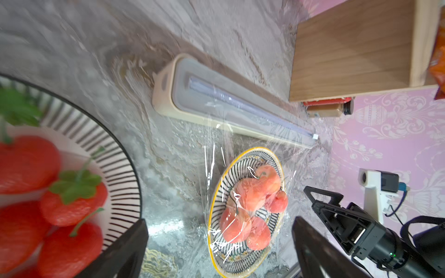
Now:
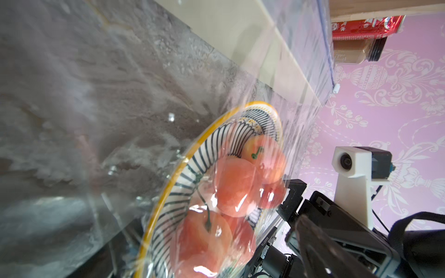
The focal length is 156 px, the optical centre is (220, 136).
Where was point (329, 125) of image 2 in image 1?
[346, 160]
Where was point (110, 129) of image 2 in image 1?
[201, 179]
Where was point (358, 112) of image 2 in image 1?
[370, 146]
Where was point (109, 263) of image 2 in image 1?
on the gripper
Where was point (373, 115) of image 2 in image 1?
[385, 147]
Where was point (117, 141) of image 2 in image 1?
[203, 183]
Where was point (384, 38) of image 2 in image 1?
[348, 102]
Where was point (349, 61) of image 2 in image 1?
[332, 116]
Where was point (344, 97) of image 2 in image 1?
[354, 133]
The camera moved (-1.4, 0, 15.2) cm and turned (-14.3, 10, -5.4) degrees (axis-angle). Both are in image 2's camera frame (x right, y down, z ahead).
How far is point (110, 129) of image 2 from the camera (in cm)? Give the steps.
Match in image 1: (201, 179)
Lens distortion: small
With the camera's turn undone = (201, 179) rotated by (14.3, -10, 5.4) degrees = (171, 137)
Disparity in x = 171 - 110 = 61 px
Pixels from centre = 171 - 220 = -49 px
Depth = (focal length * move right - pixels from centre * move ahead) / disparity = (156 * (-1.4) - (-49) * 15.2) / 61 = (-218.4 - (-744.8)) / 61 = 526.4 / 61 = 8.6 cm
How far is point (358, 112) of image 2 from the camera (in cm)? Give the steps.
Match in image 1: (370, 146)
Lens distortion: small
With the camera's turn undone = (370, 146) rotated by (14.3, -10, 5.4) degrees = (326, 119)
Disparity in x = 326 - 358 = -32 px
Pixels from centre = 326 - 220 = 106 px
Depth = (focal length * move right - pixels from centre * move ahead) / disparity = (156 * (-1.4) - 106 * 15.2) / (-32) = (-218.4 - 1611.2) / (-32) = -1829.6 / (-32) = 57.2 cm
